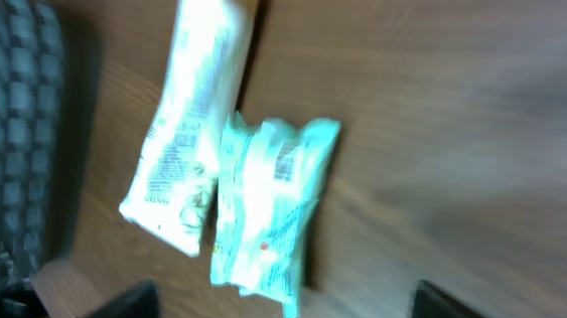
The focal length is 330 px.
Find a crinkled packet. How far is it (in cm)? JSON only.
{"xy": [274, 156], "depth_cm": 19.6}
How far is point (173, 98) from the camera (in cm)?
22.2
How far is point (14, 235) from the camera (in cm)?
37.2
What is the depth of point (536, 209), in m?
0.150
